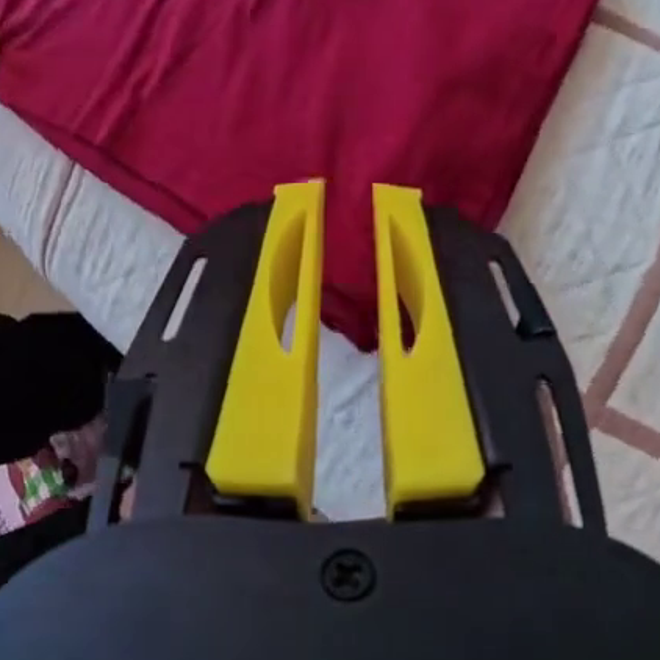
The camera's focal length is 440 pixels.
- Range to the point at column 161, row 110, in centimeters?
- 23.9 cm
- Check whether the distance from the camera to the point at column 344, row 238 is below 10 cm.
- no
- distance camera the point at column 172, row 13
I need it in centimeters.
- 23.4 cm
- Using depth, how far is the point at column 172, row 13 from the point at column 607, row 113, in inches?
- 10.9 in
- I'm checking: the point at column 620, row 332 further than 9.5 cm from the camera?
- yes
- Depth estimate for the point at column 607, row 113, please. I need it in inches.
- 6.6 in
